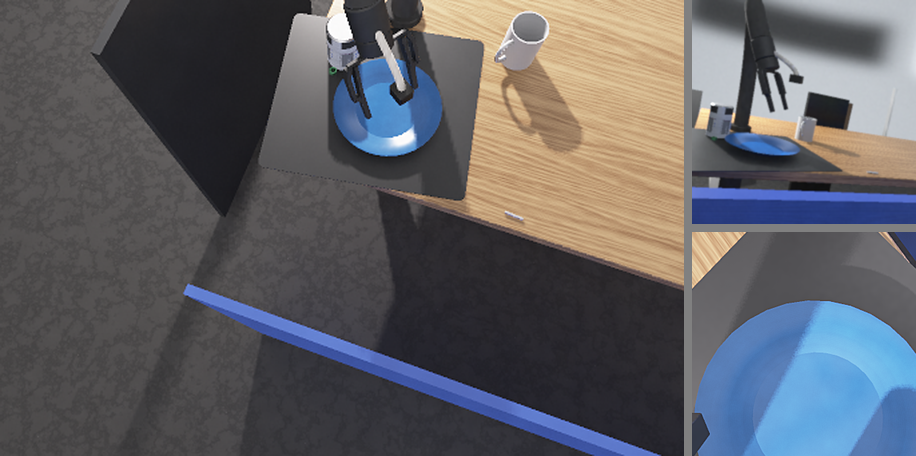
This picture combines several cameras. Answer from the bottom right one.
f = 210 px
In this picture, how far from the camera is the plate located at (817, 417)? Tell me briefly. I'd say 8.8 inches.
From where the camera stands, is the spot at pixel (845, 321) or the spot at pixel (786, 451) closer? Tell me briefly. The spot at pixel (845, 321) is nearer.
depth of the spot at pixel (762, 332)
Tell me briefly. About 8.9 inches from the camera.
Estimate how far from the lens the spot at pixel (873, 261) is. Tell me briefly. Looks like 8.2 inches.
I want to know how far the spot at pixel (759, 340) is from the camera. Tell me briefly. Approximately 9.0 inches.
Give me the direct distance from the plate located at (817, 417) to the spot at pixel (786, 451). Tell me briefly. 2.0 inches or so.
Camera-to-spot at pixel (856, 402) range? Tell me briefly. 8.4 inches or so.
